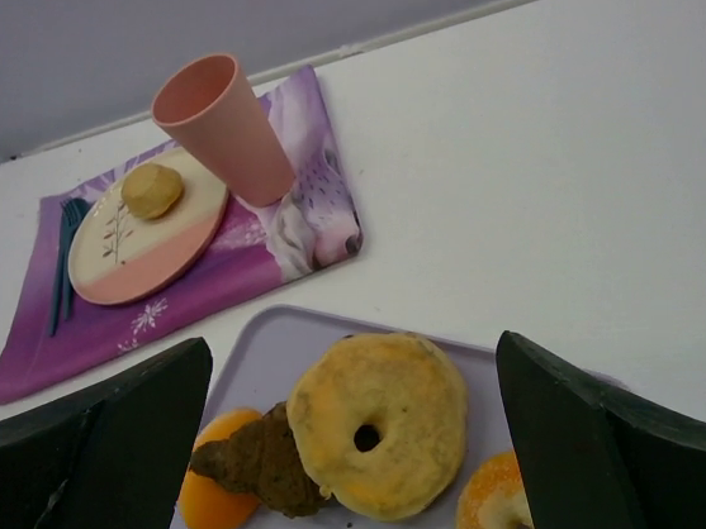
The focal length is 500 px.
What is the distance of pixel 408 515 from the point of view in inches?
10.80

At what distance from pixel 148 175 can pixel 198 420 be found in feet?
1.489

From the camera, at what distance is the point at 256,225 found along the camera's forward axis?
19.52 inches

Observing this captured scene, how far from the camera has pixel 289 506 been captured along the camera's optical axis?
0.289 metres

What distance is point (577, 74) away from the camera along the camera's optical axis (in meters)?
0.446

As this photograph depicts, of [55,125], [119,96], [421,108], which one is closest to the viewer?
[421,108]

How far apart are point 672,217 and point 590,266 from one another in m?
0.066

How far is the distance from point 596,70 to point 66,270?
587 millimetres

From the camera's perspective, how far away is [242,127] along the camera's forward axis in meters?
0.433

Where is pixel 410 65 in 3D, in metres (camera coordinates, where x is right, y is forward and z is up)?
(0.062, 0.546, 0.215)

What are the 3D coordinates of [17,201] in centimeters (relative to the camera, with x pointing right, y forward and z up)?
(-48.3, 73.3, 9.0)

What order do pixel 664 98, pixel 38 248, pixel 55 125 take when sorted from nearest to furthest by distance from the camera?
pixel 664 98
pixel 38 248
pixel 55 125

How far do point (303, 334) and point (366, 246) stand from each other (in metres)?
0.094

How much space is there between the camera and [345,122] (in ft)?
1.760

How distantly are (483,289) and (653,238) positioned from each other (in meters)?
0.120

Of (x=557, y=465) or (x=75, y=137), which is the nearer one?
(x=557, y=465)

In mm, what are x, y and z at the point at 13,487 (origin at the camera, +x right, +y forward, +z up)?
(-49, 72, -32)

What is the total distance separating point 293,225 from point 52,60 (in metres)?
0.487

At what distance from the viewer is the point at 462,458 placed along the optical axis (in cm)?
28.5

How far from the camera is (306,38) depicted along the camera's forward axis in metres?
0.634

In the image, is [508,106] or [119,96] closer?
[508,106]

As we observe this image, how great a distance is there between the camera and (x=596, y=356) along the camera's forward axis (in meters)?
0.310

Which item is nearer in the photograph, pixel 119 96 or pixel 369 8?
pixel 369 8
